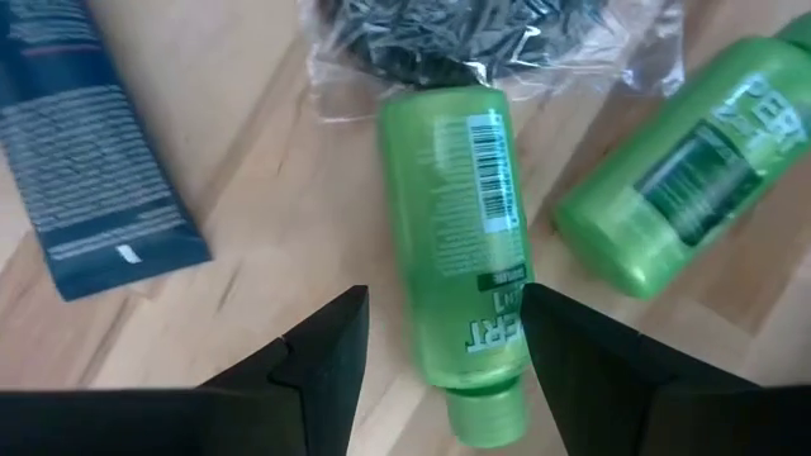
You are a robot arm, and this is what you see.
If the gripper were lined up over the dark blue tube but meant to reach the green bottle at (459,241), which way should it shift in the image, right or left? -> right
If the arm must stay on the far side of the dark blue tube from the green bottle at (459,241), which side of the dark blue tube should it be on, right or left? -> left
